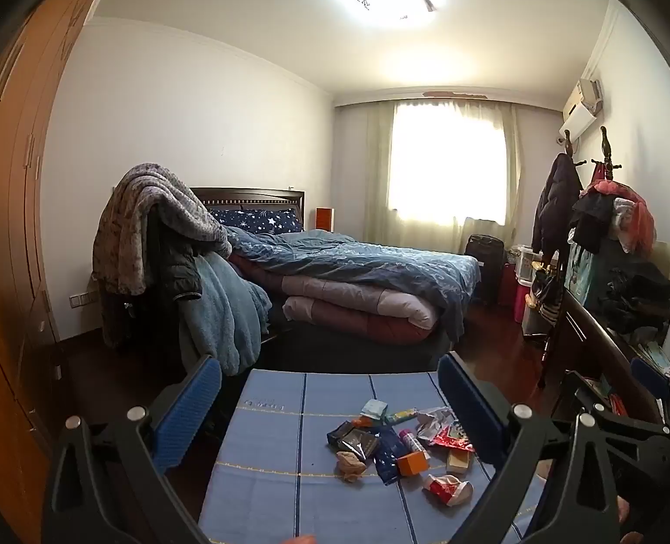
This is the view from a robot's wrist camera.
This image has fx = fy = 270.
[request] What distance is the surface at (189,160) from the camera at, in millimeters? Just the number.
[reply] 1874
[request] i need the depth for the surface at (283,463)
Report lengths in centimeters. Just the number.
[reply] 36.4
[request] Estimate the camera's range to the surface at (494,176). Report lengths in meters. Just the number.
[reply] 2.588
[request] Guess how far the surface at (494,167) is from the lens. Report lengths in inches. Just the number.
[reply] 101.2
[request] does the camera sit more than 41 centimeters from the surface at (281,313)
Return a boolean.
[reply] true
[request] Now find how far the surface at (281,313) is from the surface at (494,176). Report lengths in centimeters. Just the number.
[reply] 291.5
